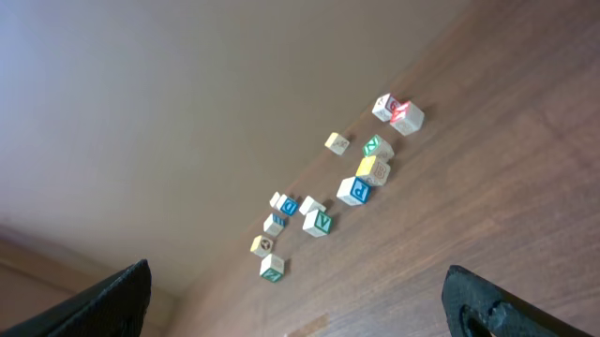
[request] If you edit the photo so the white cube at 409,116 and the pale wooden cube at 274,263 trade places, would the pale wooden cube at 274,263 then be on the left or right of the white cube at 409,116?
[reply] Right
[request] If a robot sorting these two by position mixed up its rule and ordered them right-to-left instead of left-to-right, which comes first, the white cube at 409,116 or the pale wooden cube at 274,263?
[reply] The white cube
